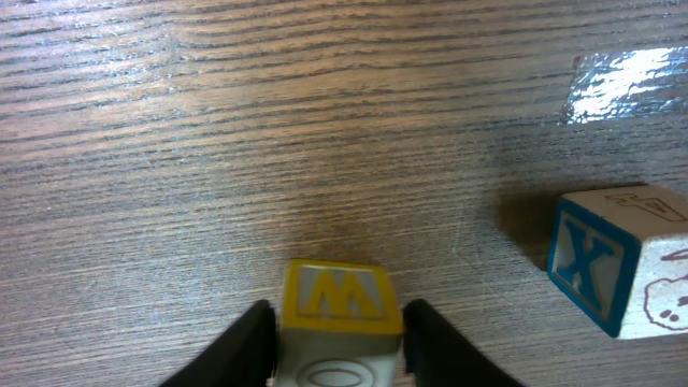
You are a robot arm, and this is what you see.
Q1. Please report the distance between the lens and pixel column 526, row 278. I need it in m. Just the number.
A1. 0.116

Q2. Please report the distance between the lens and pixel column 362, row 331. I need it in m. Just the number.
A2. 0.081

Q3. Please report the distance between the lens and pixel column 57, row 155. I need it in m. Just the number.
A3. 0.093

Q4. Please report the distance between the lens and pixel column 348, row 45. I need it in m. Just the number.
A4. 0.088

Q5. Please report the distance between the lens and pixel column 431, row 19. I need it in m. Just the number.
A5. 0.087

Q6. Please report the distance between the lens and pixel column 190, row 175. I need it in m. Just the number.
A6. 0.097

